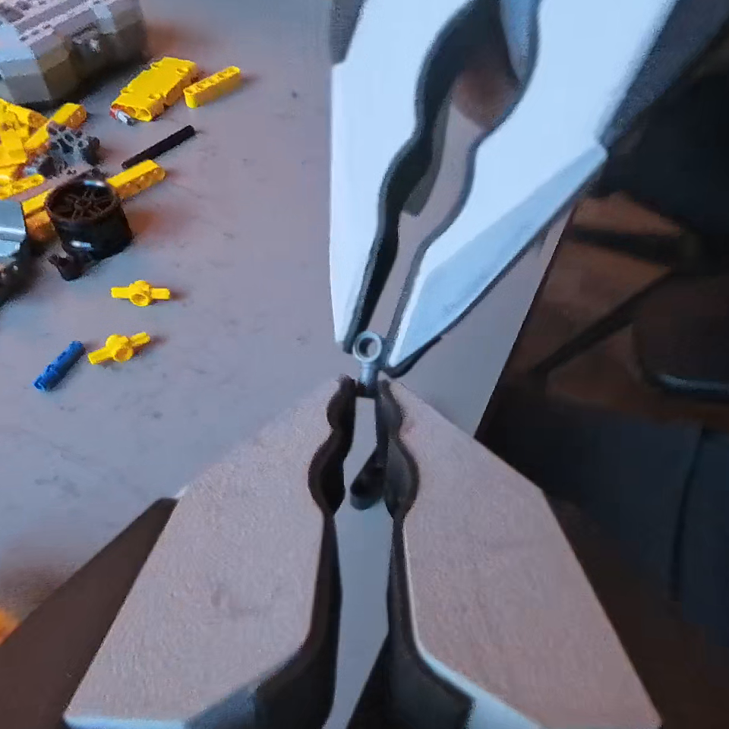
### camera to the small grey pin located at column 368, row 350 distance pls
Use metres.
The depth is 0.148 metres.

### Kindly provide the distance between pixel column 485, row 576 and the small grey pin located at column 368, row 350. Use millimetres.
Approximately 77 millimetres.

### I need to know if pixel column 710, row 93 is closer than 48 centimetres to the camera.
Yes.

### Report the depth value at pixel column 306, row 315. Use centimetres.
Its depth is about 25.8 centimetres.

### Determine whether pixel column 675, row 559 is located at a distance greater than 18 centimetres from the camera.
Yes.

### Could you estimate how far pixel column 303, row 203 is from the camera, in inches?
About 12.2 inches from the camera.

